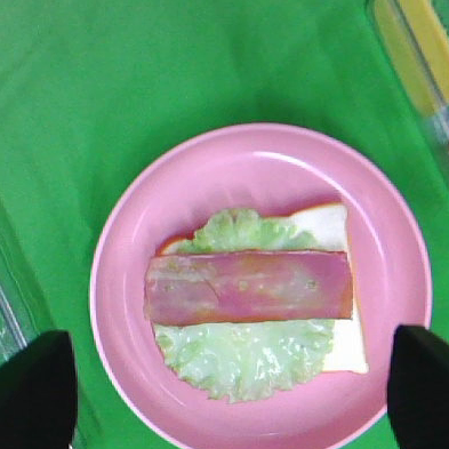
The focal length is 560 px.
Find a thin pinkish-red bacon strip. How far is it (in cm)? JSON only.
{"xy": [251, 285], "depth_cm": 34.5}
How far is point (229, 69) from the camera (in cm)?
37.8
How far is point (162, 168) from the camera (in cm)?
34.5
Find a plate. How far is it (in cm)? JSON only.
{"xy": [267, 167], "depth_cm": 36.4}
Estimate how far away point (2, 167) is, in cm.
36.6
